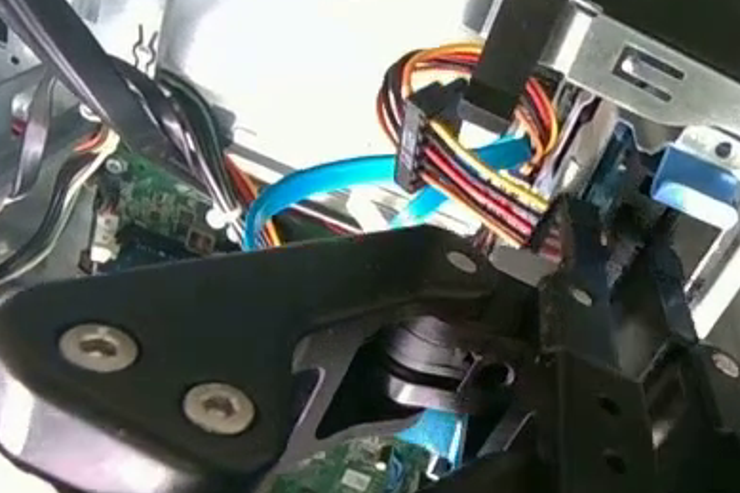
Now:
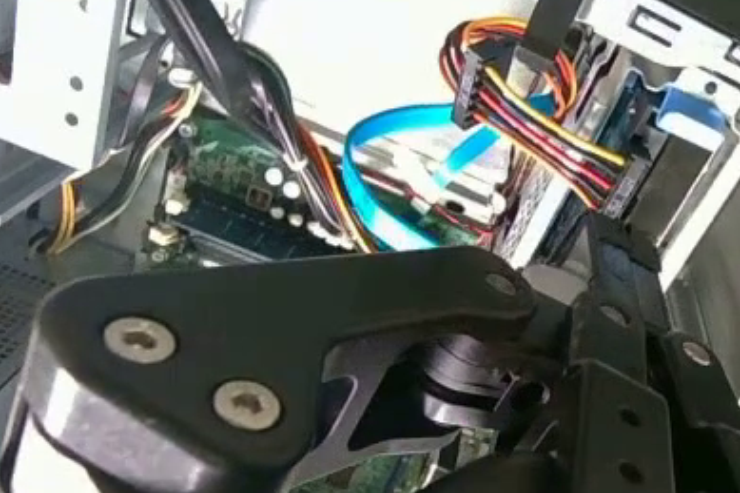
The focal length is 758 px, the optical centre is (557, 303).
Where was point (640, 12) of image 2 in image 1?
[627, 54]
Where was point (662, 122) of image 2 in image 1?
[659, 192]
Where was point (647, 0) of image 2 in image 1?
[637, 39]
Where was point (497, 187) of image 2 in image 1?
[467, 238]
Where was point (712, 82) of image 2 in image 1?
[725, 143]
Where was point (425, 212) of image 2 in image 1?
hidden
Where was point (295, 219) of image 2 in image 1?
hidden
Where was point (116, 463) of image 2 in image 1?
moved
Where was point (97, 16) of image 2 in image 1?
out of view
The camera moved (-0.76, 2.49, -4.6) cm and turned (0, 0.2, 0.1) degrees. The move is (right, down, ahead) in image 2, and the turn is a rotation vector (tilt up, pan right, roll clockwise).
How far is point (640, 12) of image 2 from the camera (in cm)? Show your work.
Same point in image 1: (627, 54)
Lens distortion: small
Without the rotation = (627, 54) rotated by (0, -0.2, -0.1) degrees = (624, 54)
Shift in y = 54 - 12 = 42 px
Pixels from centre = 54 - 303 = -249 px
Depth = (focal length * move down - pixels from centre * move ahead) / shift = (758 * 2.49 - (-249) * (-4.6)) / 42 = (1887.42 - 1145.4) / 42 = 742.02 / 42 = 17.7 cm
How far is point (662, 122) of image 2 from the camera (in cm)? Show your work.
Same point in image 1: (659, 192)
Lens distortion: small
Without the rotation = (659, 192) rotated by (0, -0.2, -0.1) degrees = (656, 192)
Shift in y = 192 - 122 = 70 px
Pixels from centre = 192 - 303 = -111 px
Depth = (focal length * move down - pixels from centre * move ahead) / shift = (758 * 2.49 - (-111) * (-4.6)) / 70 = (1887.42 - 510.6) / 70 = 1376.82 / 70 = 19.7 cm
